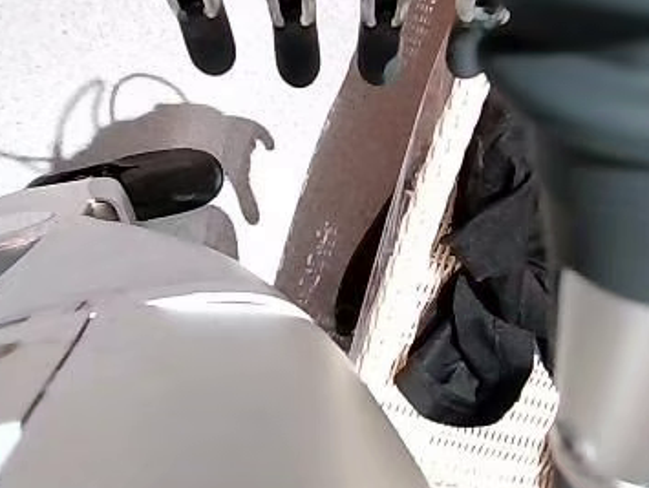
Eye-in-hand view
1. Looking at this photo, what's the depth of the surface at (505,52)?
Around 6.5 centimeters.
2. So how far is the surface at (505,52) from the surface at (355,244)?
Around 58.3 centimeters.
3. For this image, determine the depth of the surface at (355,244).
Around 64.7 centimeters.
